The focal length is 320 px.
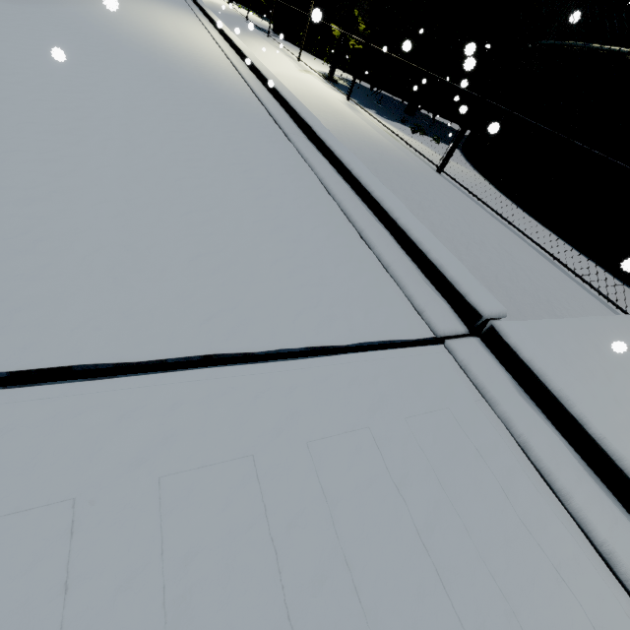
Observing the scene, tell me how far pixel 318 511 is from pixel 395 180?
5.78 meters

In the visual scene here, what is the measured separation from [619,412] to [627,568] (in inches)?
44.6

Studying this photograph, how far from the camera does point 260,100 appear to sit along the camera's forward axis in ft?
21.5

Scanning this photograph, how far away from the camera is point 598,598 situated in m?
1.61

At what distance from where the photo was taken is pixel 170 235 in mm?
2508

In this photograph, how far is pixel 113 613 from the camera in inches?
40.9

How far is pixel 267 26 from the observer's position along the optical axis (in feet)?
72.5

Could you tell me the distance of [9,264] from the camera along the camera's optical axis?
183 cm

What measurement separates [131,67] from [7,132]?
11.8 feet

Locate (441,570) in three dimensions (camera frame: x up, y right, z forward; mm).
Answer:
(-1186, 587, 1463)

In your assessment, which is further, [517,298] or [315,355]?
[517,298]

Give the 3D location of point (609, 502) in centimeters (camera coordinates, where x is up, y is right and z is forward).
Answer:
(-119, 186, 199)

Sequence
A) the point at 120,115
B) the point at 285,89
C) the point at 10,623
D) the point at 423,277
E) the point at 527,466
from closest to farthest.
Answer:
the point at 10,623, the point at 527,466, the point at 423,277, the point at 120,115, the point at 285,89

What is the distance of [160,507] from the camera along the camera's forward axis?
1274 millimetres

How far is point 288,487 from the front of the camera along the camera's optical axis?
1.50m

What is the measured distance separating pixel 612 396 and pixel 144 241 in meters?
3.88

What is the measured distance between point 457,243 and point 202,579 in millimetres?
4804

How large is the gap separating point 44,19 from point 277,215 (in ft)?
21.0

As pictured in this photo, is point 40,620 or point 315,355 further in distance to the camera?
point 315,355

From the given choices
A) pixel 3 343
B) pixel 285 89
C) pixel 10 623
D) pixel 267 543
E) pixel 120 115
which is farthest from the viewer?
pixel 285 89

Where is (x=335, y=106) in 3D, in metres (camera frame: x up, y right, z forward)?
(5.71, 0.55, 8.63)

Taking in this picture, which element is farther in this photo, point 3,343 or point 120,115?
point 120,115

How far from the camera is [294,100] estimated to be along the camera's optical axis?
6328 millimetres
